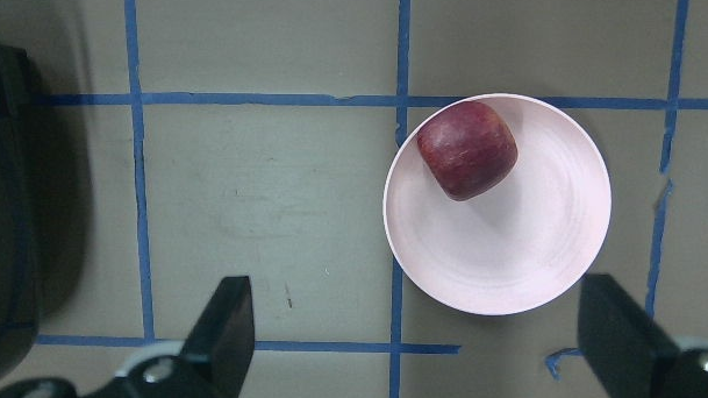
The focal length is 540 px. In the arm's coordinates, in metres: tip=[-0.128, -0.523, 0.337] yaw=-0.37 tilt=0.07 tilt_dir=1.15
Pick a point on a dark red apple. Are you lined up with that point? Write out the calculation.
Dark red apple: pixel (465, 144)
Where the gripper would land: (396, 153)
Gap right in the picture ≈ 0.051 m
Gap up in the picture ≈ 0.012 m
Picture right, in the arm's axes = (cos(yaw), sin(yaw)) = (cos(-0.37), sin(-0.37)) = (0.932, -0.362)
Picture up, in the arm's axes = (-sin(yaw), cos(yaw)) = (0.362, 0.932)
Move = gap right * picture right + gap up * picture up = 0.051 * (0.932, -0.362) + 0.012 * (0.362, 0.932) = (0.052, -0.007) m
Target = tip + move = (-0.128, -0.523) + (0.052, -0.007) = (-0.076, -0.530) m
Distance to move = sqrt(0.052^2 + (-0.007)^2) = 0.052 m
Lined up (within 0.02 m)? 0.052 >= 0.02, so no
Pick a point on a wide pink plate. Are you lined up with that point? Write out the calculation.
Wide pink plate: pixel (501, 251)
Where the gripper would land: (396, 153)
Gap right in the picture ≈ 0.095 m
Gap up in the picture ≈ -0.096 m
Picture right, in the arm's axes = (cos(yaw), sin(yaw)) = (cos(-0.37), sin(-0.37)) = (0.932, -0.362)
Picture up, in the arm's axes = (-sin(yaw), cos(yaw)) = (0.362, 0.932)
Move = gap right * picture right + gap up * picture up = 0.095 * (0.932, -0.362) + (-0.096) * (0.362, 0.932) = (0.054, -0.124) m
Target = tip + move = (-0.128, -0.523) + (0.054, -0.124) = (-0.074, -0.647) m
Distance to move = sqrt(0.054^2 + (-0.124)^2) = 0.135 m
Lined up (within 0.02 m)? 0.135 >= 0.02, so no
